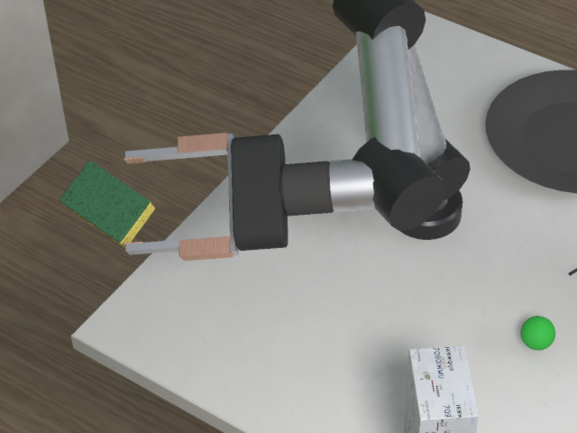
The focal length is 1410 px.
Which is closer to where the photo was taken from, pixel 526,147 or the ball at 537,333? Reply in plain English. Answer: The ball at 537,333 is closest.
Which is closer to where the photo was taken from, the sponge at 107,204 or pixel 474,276? Reply in plain English. Answer: The sponge at 107,204 is closest.
Which is closer to where the photo was taken from, pixel 527,341 or pixel 551,48? Reply in plain English. Answer: Pixel 527,341 is closest.
Which is closer to where the photo was taken from, pixel 407,138 or pixel 322,92? Reply in plain English. Answer: Pixel 407,138 is closest.
Between the ball at 537,333 and the sponge at 107,204, what's the distance? Reply in plain English. Answer: About 1.8 ft, straight-line.
distance from camera to pixel 467,409? Reply in plain English. Answer: I'd estimate 4.9 ft.
How far is pixel 526,147 located from pixel 322,92? Reply in plain English. Answer: It's about 1.0 ft.
